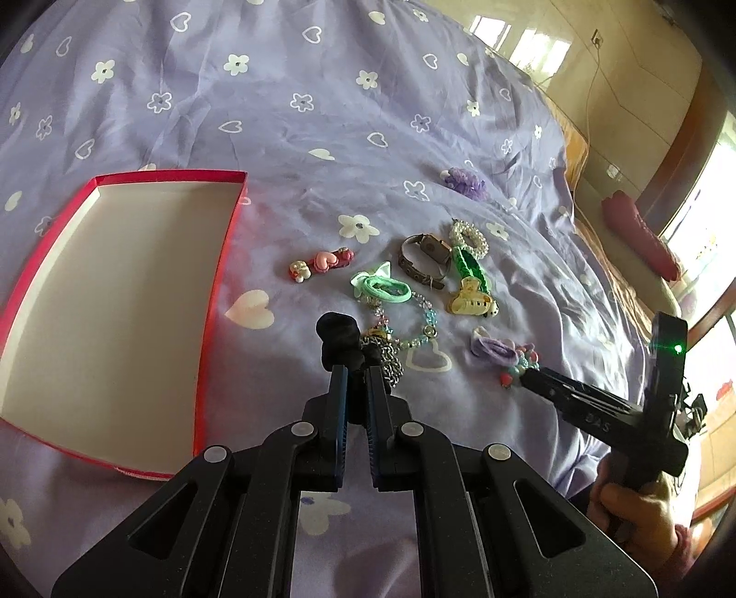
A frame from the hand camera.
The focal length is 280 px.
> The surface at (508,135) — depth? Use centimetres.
53.2 cm
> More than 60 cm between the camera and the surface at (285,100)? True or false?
false
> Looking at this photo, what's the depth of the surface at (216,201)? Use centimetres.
26.5 cm
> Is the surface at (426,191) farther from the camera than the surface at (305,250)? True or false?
true
